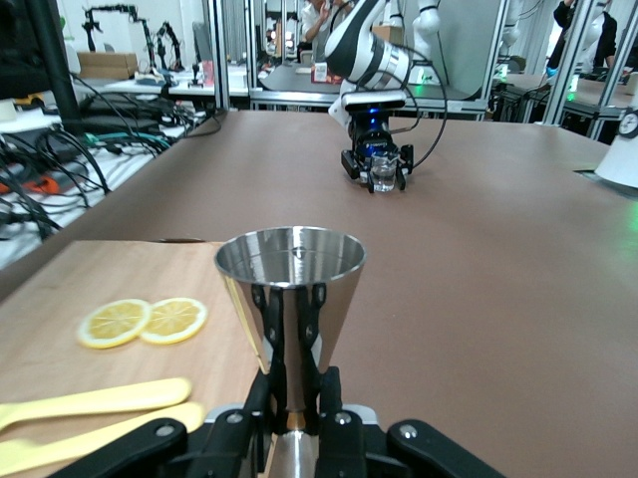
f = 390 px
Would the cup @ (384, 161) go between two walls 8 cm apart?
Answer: Yes
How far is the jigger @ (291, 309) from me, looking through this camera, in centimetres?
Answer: About 10.9 cm
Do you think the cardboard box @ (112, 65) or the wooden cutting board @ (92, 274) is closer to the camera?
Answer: The wooden cutting board
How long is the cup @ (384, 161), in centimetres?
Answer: About 7.1 cm
